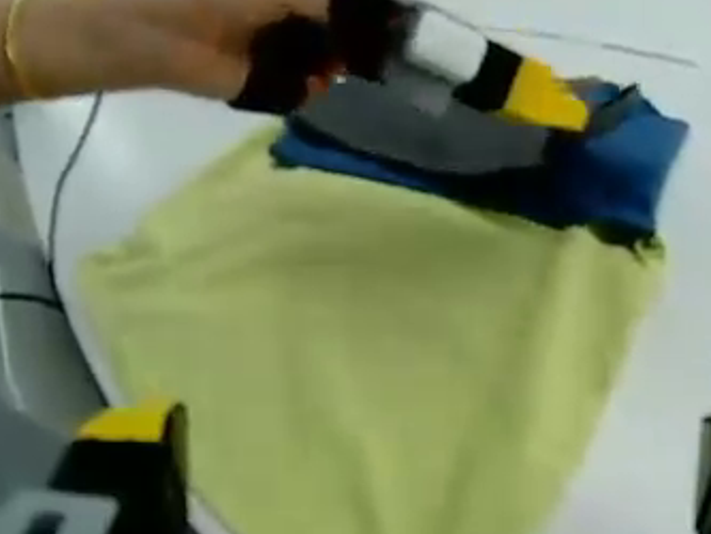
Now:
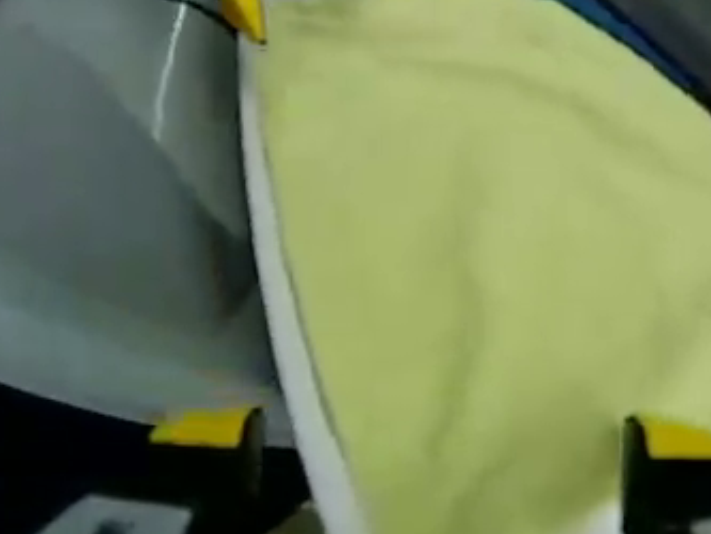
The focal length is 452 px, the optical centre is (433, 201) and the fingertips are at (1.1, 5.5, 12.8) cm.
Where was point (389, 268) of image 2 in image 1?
[271, 456]
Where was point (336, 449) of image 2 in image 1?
out of view
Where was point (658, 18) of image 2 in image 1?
[393, 140]
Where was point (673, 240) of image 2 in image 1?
[474, 318]
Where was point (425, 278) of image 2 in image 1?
[302, 451]
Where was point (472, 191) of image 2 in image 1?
[303, 364]
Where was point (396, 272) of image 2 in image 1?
[278, 457]
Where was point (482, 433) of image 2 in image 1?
out of view
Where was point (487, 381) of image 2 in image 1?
[385, 499]
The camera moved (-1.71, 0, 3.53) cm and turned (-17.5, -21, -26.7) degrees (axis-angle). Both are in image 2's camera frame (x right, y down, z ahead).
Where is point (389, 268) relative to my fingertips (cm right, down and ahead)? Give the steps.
Match in image 1: (271, 456)
Lens distortion: too large to triangulate
Depth by eye ≈ 17.2 cm
Right of the camera = (x - centre x) * depth / focal length = (389 - 433) * 17.2 / 452 = -1.7 cm
Down from the camera = (y - centre y) * depth / focal length = (268 - 201) * 17.2 / 452 = 2.5 cm
Offset = (right, down, depth) - fingertips = (-1.7, 2.5, 17.2) - (1.1, 5.5, 12.8) = (-2.8, -3.0, 4.4) cm
Would closing now pinch that exact spot? no
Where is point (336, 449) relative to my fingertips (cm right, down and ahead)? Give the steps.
Match in image 1: out of view, so can't triangulate
Depth by eye ≈ 13.4 cm
Right of the camera ≈ -3.3 cm
Down from the camera ≈ 8.4 cm
Offset = (right, down, depth) - fingertips = (-3.3, 8.4, 13.4) - (1.1, 5.5, 12.8) = (-4.4, 2.9, 0.6) cm
Would closing now pinch that exact spot? no
